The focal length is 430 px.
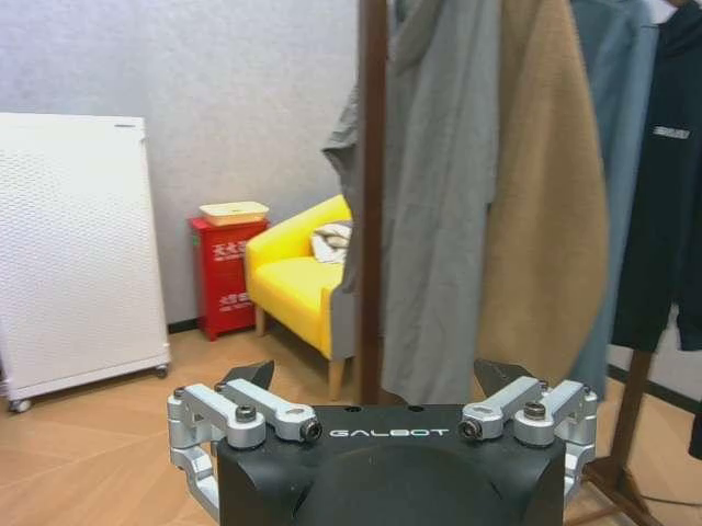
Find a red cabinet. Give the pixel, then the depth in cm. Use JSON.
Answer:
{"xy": [228, 273], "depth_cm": 213.5}

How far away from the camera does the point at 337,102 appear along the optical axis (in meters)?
2.41

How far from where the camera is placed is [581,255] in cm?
45.5

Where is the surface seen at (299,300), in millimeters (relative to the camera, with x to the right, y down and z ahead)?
(-216, 131, 1754)

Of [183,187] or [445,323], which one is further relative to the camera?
[183,187]

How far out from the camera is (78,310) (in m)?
1.60

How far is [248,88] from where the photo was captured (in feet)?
7.04

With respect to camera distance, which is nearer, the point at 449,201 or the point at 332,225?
the point at 449,201

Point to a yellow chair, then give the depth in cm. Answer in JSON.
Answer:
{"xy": [294, 281], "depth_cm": 185.9}

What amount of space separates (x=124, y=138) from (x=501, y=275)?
5.069ft

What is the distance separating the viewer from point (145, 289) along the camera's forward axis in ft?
5.64

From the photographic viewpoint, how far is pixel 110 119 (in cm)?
150.7

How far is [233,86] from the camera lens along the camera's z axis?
6.901ft

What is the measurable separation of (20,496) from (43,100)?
4.737ft

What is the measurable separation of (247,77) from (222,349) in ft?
4.41

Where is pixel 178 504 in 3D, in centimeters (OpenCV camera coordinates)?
(-49.7, 67.0, 121.4)

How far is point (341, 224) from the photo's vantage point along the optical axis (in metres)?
2.20

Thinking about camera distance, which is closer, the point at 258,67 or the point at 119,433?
the point at 119,433

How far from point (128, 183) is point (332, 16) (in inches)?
56.62
